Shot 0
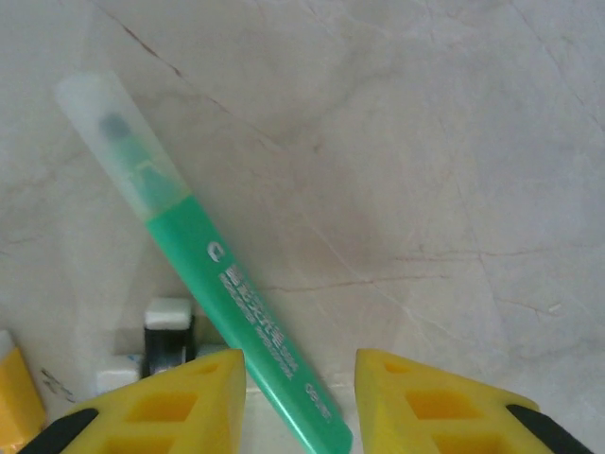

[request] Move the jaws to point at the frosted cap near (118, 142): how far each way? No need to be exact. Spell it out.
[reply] five centimetres left; five centimetres up
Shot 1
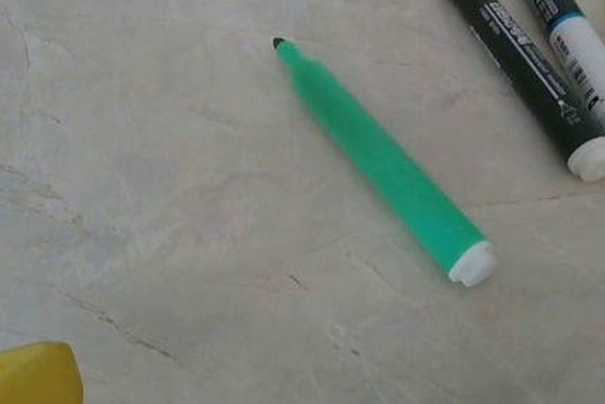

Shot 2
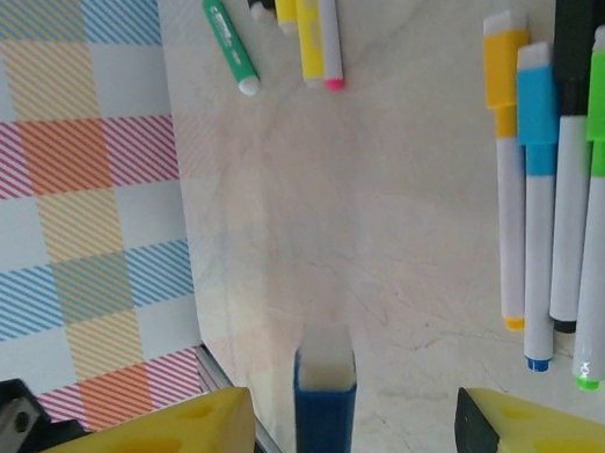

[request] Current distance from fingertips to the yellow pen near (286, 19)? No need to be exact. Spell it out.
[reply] twenty-three centimetres
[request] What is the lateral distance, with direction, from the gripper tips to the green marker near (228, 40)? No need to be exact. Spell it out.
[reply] nine centimetres left
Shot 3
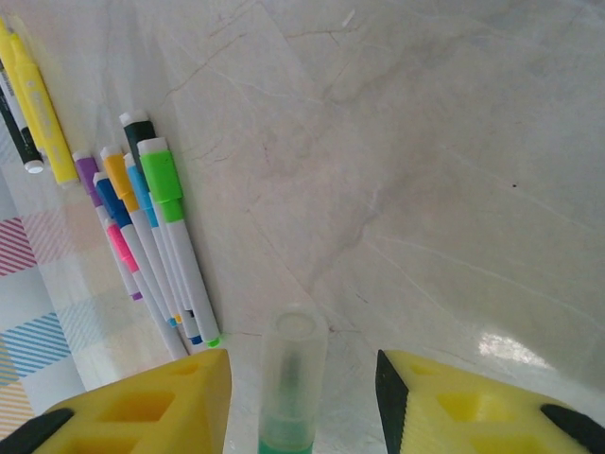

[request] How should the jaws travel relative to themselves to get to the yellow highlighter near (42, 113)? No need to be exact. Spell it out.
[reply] twenty centimetres left; three centimetres up; twenty-three centimetres forward
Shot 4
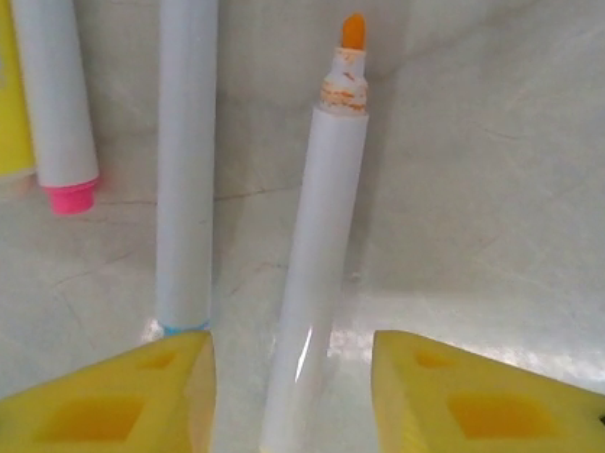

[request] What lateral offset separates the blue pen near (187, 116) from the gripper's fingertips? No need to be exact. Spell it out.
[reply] two centimetres left
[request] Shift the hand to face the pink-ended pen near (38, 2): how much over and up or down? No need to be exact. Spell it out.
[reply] four centimetres left; five centimetres up
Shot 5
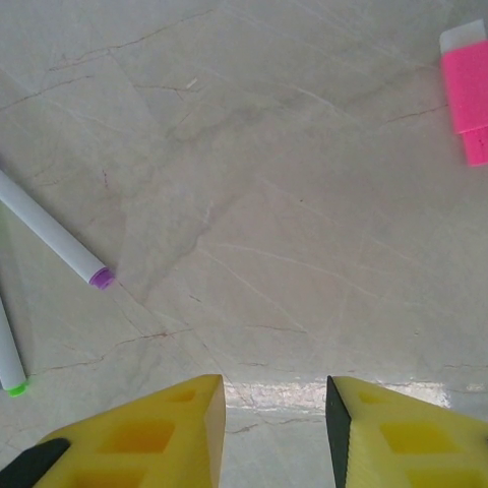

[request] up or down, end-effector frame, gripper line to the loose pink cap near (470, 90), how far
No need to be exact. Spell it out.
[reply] six centimetres up
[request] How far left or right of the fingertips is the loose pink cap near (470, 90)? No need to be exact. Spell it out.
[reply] six centimetres right
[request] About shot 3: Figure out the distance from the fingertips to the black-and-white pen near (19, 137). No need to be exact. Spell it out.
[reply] forty centimetres
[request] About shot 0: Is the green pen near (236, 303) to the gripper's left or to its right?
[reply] left
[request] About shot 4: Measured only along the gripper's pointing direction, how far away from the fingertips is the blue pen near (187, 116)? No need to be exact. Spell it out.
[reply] two centimetres
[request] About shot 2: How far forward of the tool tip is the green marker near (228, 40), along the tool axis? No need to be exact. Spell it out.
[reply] thirty centimetres
